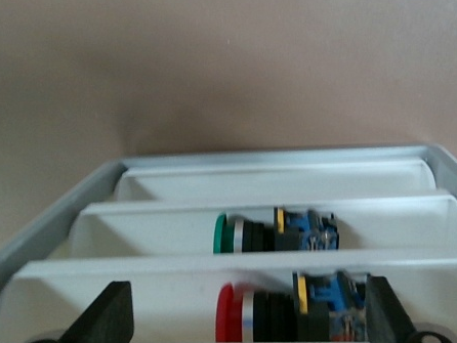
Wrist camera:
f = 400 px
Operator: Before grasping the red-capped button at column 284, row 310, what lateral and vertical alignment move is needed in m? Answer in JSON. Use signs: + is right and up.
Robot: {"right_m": 0.014, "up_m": -0.020}
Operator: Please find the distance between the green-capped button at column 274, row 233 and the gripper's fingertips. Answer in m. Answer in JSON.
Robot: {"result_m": 0.087}
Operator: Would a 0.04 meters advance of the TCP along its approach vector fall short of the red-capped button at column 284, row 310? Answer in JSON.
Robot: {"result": false}
